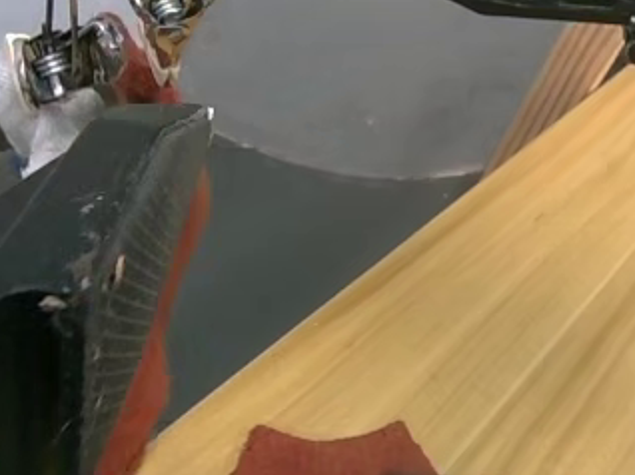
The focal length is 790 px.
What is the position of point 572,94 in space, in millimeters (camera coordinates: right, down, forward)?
(171, -95, 508)

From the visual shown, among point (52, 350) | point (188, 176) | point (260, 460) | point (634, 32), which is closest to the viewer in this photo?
point (52, 350)

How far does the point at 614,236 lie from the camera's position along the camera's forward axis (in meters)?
0.450

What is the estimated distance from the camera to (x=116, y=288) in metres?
0.073

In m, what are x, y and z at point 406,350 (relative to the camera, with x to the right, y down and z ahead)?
(0.043, 0.054, 0.383)

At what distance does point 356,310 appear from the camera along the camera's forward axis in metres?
0.389

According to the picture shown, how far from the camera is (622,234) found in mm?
453

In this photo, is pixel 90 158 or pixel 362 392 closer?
pixel 90 158

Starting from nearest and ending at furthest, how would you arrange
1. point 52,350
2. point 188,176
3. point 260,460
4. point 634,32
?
point 52,350 < point 188,176 < point 634,32 < point 260,460

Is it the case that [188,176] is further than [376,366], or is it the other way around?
[376,366]

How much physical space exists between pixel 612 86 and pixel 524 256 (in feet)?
0.625

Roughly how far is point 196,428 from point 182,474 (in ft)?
0.062

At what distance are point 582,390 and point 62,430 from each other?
1.147 feet

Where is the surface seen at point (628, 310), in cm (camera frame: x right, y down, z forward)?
(16.8, 4.0, 41.7)

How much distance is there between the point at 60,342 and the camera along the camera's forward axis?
2.69 inches

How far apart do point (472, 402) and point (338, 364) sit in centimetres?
6.6

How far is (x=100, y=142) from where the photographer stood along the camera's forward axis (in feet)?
0.269

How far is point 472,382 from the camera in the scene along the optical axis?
1.241 ft

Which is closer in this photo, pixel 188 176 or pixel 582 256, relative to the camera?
pixel 188 176

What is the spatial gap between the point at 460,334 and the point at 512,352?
2.7 cm

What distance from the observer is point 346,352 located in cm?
37.5

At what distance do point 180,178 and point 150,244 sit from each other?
0.012 m

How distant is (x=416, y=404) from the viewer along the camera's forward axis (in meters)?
0.371
